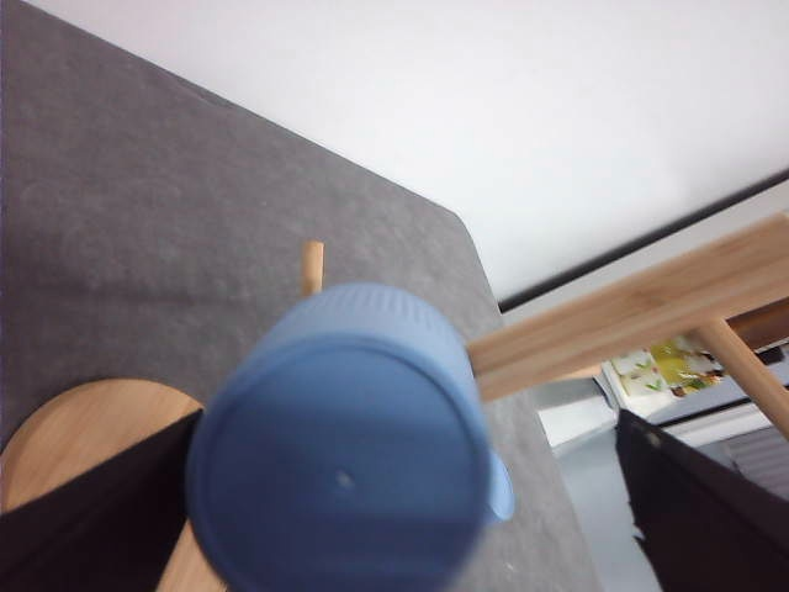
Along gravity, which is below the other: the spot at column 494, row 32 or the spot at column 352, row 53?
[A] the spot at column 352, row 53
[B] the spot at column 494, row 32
[A] the spot at column 352, row 53
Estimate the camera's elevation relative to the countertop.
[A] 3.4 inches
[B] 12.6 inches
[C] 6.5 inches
[B] 12.6 inches
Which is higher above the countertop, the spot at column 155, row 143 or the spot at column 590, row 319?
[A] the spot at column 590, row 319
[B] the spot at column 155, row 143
[A] the spot at column 590, row 319
